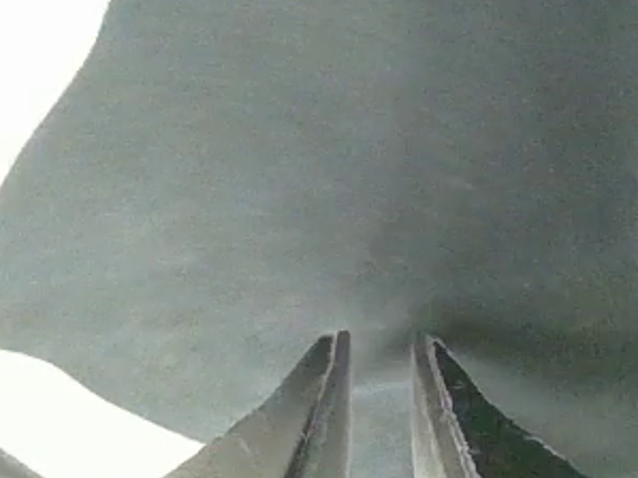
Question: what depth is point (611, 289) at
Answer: 136 mm

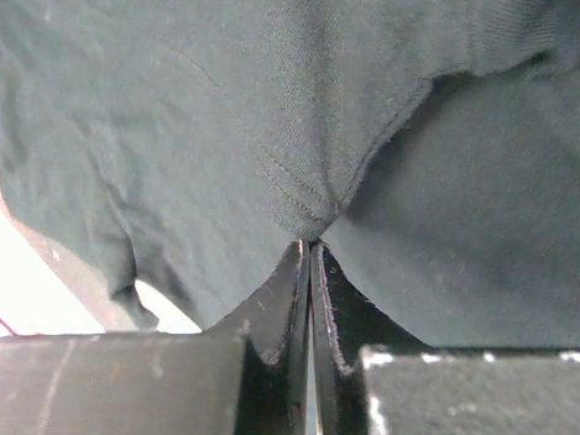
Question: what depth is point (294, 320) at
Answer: 88 mm

